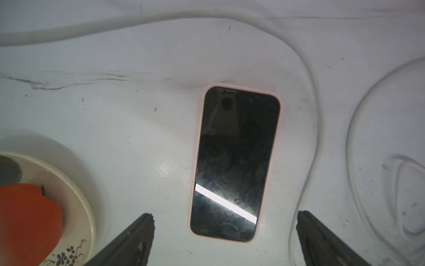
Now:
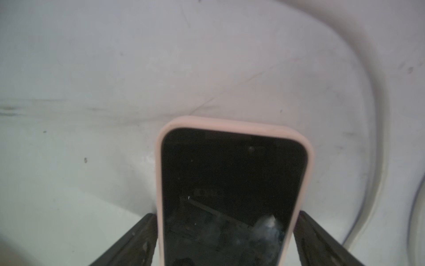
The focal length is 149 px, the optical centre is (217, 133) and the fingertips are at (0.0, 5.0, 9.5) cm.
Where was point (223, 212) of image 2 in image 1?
[234, 140]
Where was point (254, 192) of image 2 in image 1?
[251, 127]
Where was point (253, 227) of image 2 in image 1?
[251, 150]
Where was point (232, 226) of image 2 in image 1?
[239, 150]
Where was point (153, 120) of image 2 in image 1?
[198, 87]
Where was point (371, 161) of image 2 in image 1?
[317, 117]
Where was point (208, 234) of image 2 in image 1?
[225, 154]
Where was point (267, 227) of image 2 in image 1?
[259, 151]
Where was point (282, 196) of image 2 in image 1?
[267, 130]
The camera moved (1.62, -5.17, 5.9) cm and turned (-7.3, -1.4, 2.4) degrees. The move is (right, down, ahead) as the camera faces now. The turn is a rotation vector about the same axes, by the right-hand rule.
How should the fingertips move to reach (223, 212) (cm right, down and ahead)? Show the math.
In image 1: (234, 140)
Lens distortion: small
With the camera's turn undone = (234, 140) rotated by (7.3, 1.4, -2.4) degrees = (238, 120)
Parallax in y = 120 - 212 = -92 px
Pixels from centre = 120 - 133 = -13 px
Depth = (focal length × move down - pixels from centre × move ahead) / parallax = (149 × (-5.17) - (-13) × 5.9) / (-92) = (-770.33 - (-76.7)) / (-92) = -693.63 / (-92) = 7.5 cm
Right of the camera ≈ 0.3 cm
Down from the camera ≈ 3.7 cm
Offset = (right, down, depth) - fingertips = (0.3, 3.7, 7.5) - (0.0, 5.0, 9.5) = (0.3, -1.3, -2.0) cm
Would the fingertips close on that exact spot? no
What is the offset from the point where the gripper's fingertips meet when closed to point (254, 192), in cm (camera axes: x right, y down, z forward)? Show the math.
In image 1: (251, 127)
Lens distortion: small
With the camera's turn undone = (251, 127) rotated by (7.3, 1.4, -2.4) degrees = (255, 106)
Parallax in y = 106 - 192 = -86 px
Pixels from centre = 106 - 133 = -27 px
Depth = (focal length × move down - pixels from centre × move ahead) / parallax = (149 × (-5.17) - (-27) × 5.9) / (-86) = (-770.33 - (-159.3)) / (-86) = -611.03 / (-86) = 7.1 cm
Right of the camera = (x - centre x) × depth / focal length = (254 - 217) × 7.1 / 149 = 1.8 cm
Down from the camera = (y - centre y) × depth / focal length = (192 - 133) × 7.1 / 149 = 2.8 cm
Offset = (right, down, depth) - fingertips = (1.8, 2.8, 7.1) - (0.0, 5.0, 9.5) = (1.8, -2.2, -2.4) cm
Would the fingertips close on that exact spot? no
